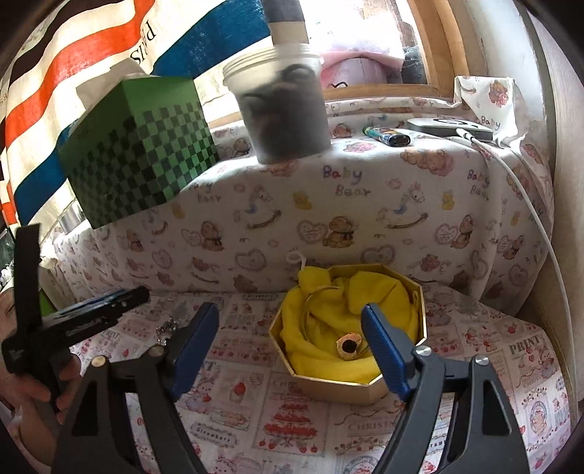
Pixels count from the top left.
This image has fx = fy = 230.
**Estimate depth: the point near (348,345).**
16.1 cm.

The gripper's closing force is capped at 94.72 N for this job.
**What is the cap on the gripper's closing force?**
94.72 N

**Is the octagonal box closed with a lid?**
No, it's open

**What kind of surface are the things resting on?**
Pale fabric with a teddy bear print

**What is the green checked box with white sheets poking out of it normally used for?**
Dispensing tissues

